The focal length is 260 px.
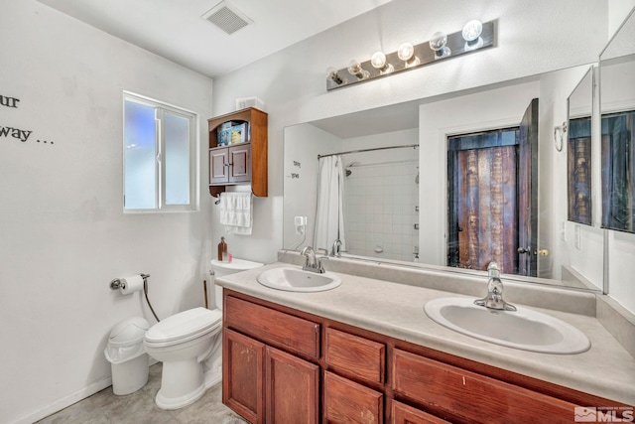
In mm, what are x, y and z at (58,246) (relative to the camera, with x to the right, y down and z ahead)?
(-1695, 227, 1690)

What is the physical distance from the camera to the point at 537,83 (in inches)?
47.2

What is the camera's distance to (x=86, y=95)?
181 cm

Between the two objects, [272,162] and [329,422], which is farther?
[272,162]

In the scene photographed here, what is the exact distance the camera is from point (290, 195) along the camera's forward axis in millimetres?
2062

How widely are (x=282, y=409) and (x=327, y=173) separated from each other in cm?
141

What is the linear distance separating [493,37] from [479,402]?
5.11 feet

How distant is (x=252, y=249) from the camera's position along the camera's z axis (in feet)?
7.52

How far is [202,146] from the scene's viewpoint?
2.53 meters

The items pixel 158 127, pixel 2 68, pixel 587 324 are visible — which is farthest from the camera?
pixel 158 127

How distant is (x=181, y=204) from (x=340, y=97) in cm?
176

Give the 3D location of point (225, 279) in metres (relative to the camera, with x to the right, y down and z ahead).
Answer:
(-0.55, 0.40, 1.55)

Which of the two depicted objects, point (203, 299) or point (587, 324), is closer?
point (587, 324)

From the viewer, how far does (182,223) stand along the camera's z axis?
7.74 ft

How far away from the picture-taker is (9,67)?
151 cm

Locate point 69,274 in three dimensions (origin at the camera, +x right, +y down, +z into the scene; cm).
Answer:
(-166, 42, 174)

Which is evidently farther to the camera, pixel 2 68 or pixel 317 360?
pixel 2 68

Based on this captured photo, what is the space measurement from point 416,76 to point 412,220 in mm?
829

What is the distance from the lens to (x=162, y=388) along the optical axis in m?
1.75

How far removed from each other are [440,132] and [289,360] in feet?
4.70

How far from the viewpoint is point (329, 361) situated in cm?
114

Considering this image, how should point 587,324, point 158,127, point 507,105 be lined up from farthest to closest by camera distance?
1. point 158,127
2. point 507,105
3. point 587,324

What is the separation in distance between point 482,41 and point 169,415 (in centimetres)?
278
